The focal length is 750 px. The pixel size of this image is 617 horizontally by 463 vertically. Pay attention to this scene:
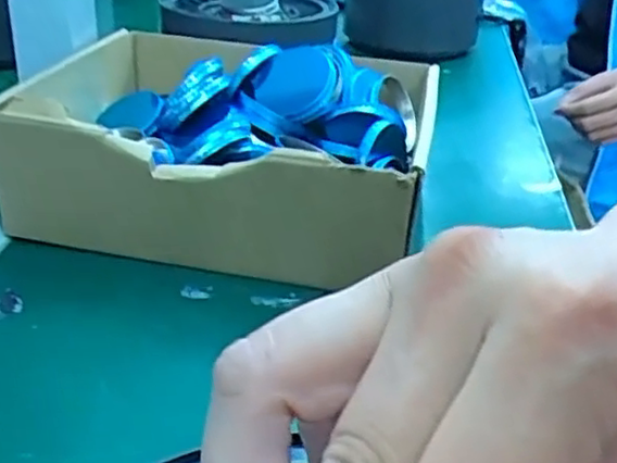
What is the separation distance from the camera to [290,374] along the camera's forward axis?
138mm

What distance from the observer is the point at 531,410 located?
114 mm

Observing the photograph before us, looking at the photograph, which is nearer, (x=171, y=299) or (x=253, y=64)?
(x=171, y=299)

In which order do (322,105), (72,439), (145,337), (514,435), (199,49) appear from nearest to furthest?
(514,435) < (72,439) < (145,337) < (322,105) < (199,49)

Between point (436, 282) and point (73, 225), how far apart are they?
0.28 m

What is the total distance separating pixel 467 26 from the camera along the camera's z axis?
76.8cm

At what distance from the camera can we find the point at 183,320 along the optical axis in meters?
0.34

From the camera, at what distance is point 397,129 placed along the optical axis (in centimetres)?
40.0

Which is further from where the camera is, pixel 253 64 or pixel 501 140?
pixel 501 140

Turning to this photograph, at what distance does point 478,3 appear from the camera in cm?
75.5

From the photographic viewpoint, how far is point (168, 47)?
49.4 cm

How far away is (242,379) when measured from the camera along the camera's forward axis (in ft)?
0.45

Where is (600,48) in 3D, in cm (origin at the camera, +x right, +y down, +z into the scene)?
(49.9, -31.3, 129.6)

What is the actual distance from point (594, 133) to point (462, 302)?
930 mm

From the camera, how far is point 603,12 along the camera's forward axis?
1.27 m

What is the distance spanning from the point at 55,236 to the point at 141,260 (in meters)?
0.05

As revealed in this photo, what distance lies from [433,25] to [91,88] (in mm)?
414

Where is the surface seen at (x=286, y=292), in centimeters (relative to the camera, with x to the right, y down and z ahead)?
(-1.1, 2.9, 35.7)

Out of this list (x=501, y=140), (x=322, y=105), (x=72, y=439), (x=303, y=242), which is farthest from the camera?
(x=501, y=140)

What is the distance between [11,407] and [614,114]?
2.864ft

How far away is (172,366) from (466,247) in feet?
0.63

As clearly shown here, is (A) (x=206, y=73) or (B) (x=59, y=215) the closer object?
(B) (x=59, y=215)

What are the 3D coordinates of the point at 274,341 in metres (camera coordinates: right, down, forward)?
(-0.006, 0.021, 0.142)
